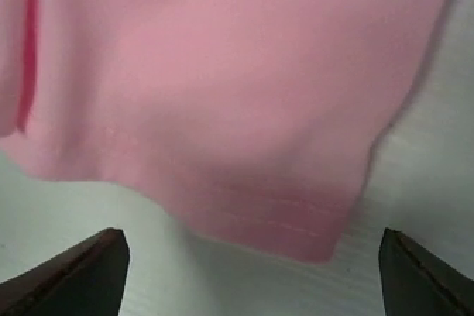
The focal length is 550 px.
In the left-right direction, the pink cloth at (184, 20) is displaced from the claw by 0.7in to the left.
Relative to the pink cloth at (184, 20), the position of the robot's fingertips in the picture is lower.
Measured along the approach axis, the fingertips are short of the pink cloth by 1.7in.
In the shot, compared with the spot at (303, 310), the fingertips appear higher.
